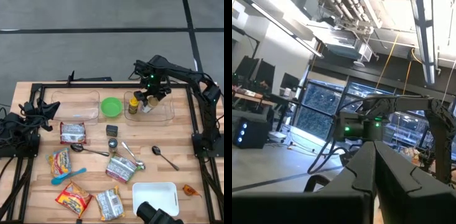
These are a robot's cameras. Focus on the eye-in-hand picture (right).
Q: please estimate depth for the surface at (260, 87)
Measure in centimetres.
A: 366.2 centimetres or so.
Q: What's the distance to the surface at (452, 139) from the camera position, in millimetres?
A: Approximately 618 millimetres.
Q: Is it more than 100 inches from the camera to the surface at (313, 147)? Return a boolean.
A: true
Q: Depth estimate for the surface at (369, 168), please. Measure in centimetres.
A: It's about 7.2 centimetres away.
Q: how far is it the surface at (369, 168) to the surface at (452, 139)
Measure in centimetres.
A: It's about 64.5 centimetres.
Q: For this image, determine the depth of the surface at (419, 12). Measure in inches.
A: The depth is 86.2 inches.
